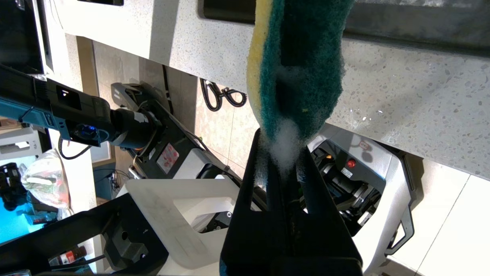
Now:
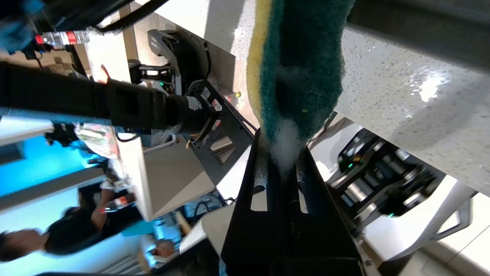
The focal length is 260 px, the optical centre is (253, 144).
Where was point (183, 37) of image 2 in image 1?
[146, 90]
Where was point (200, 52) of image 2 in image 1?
[162, 102]
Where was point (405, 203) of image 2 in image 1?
[359, 222]
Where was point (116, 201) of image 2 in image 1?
[62, 256]
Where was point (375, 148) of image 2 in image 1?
[325, 172]
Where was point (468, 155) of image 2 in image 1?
[344, 104]
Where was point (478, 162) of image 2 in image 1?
[351, 108]
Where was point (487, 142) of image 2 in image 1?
[352, 90]
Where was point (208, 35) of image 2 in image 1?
[153, 56]
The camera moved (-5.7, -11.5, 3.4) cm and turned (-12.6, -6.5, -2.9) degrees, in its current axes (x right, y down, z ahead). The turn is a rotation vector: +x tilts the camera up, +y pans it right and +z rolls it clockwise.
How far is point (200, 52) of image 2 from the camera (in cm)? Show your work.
Same point in image 1: (162, 102)
Lens distortion: small
Without the rotation = (162, 102) rotated by (12.6, 6.5, 2.9) degrees = (193, 39)
Disparity in y = 39 - 52 = -13 px
Pixels from centre = 39 - 144 = -105 px
Depth = (focal length * move down - pixels from centre * move ahead) / disparity = (260 * (-11.5) - (-105) * 3.4) / (-13) = (-2990 - (-357)) / (-13) = -2633 / (-13) = 202.5 cm
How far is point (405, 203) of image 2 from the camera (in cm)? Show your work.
Same point in image 1: (359, 222)
Lens distortion: small
Without the rotation = (359, 222) rotated by (12.6, 6.5, 2.9) degrees = (387, 171)
Disparity in y = 171 - 203 = -32 px
Pixels from centre = 171 - 144 = 27 px
Depth = (focal length * move down - pixels from centre * move ahead) / disparity = (260 * (-11.5) - 27 * 3.4) / (-32) = (-2990 - 91.8) / (-32) = -3081.8 / (-32) = 96.3 cm
